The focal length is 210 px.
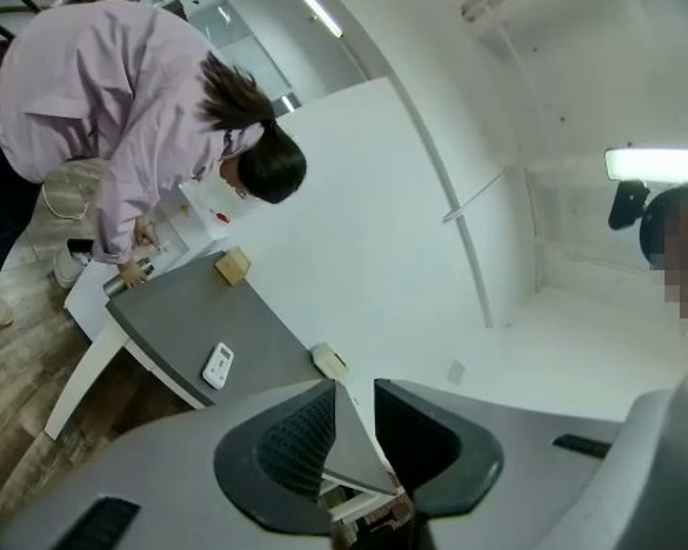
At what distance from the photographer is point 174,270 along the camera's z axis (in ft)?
1.536

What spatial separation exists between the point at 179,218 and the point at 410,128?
1304 mm

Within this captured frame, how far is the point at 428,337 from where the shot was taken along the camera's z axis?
56.59 inches

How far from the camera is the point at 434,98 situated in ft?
3.530

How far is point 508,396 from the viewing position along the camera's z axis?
1.244 m

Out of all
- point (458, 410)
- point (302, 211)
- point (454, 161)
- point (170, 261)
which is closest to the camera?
point (458, 410)

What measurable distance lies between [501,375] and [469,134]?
1944mm

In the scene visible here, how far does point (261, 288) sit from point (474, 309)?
1629mm

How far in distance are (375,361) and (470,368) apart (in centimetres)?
99.2

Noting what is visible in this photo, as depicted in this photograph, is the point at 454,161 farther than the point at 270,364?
Yes

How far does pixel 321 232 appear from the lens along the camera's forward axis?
3.535 ft

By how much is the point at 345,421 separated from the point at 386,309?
0.689m

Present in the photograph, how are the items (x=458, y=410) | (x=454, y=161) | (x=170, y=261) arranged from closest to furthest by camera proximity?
(x=458, y=410), (x=170, y=261), (x=454, y=161)

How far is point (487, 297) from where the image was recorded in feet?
5.043

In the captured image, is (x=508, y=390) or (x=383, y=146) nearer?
(x=383, y=146)

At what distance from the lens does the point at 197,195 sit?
0.659 metres

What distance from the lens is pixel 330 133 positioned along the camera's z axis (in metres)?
0.988

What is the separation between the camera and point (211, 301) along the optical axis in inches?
22.39

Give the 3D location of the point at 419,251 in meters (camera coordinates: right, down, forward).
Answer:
(0.483, -0.152, 1.277)

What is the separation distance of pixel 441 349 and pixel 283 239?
1.425m

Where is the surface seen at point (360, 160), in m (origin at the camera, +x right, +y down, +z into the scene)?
(0.088, -0.631, 1.063)

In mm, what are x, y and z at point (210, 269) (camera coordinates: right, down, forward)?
(-491, -23, 693)
